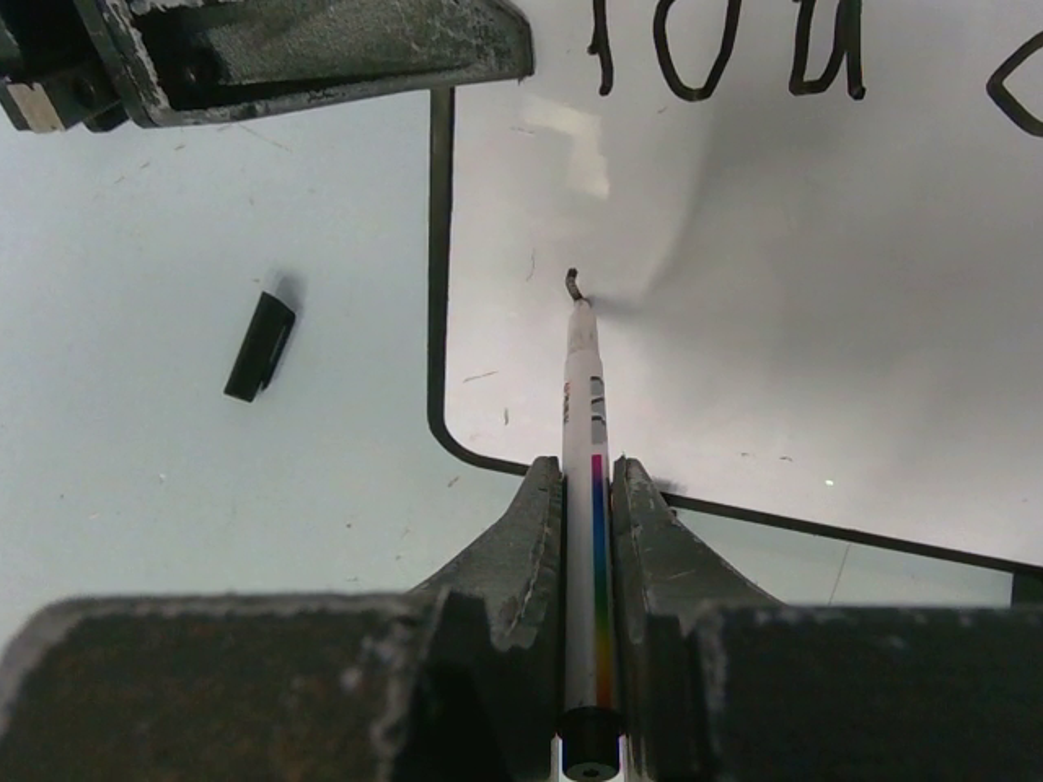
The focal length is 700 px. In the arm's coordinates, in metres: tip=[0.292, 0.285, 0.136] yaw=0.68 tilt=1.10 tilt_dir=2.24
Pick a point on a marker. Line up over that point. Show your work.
Marker: at (592, 724)
Going straight down, the gripper lands at: (590, 506)
Error right in the image ≈ -0.001 m
Error up in the image ≈ -0.036 m
Image right, in the arm's axes = (cos(yaw), sin(yaw)) = (cos(0.68), sin(0.68)) = (0.778, 0.629)
Image up, in the arm's axes = (-sin(yaw), cos(yaw)) = (-0.629, 0.778)
Move = error right × image right + error up × image up = -0.001 × (0.778, 0.629) + (-0.036) × (-0.629, 0.778) = (0.022, -0.029) m
New position = tip + move = (0.292, 0.285) + (0.022, -0.029) = (0.314, 0.256) m
Length of the move = √(0.022² + (-0.029)²) = 0.036 m
Lined up before the move (within 0.02 m)? 0.036 ≥ 0.02, so no
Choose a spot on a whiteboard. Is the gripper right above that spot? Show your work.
Whiteboard: at (932, 281)
Going straight down, the gripper lands at: (590, 506)
Error right in the image ≈ 0.090 m
Error up in the image ≈ 0.052 m
Image right, in the arm's axes = (cos(yaw), sin(yaw)) = (cos(0.68), sin(0.68)) = (0.778, 0.629)
Image up, in the arm's axes = (-sin(yaw), cos(yaw)) = (-0.629, 0.778)
Move = error right × image right + error up × image up = 0.090 × (0.778, 0.629) + 0.052 × (-0.629, 0.778) = (0.037, 0.097) m
New position = tip + move = (0.292, 0.285) + (0.037, 0.097) = (0.329, 0.382) m
Length of the move = √(0.037² + 0.097²) = 0.104 m
Lined up (within 0.02 m)? 0.104 ≥ 0.02, so no
